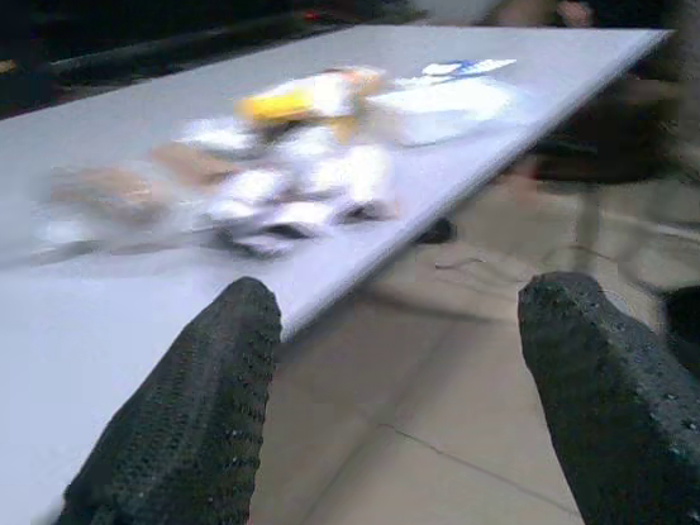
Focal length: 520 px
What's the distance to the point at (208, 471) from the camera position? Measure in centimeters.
The point at (208, 471) sits about 6.4 centimeters away.
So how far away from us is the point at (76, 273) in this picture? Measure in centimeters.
36.4 centimeters, roughly.
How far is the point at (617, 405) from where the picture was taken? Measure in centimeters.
I'd estimate 6.7 centimeters.
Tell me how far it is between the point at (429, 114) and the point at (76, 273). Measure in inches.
I get 13.9 inches.
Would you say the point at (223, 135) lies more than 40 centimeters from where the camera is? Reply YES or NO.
YES.
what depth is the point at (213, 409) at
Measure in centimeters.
6.6 centimeters.
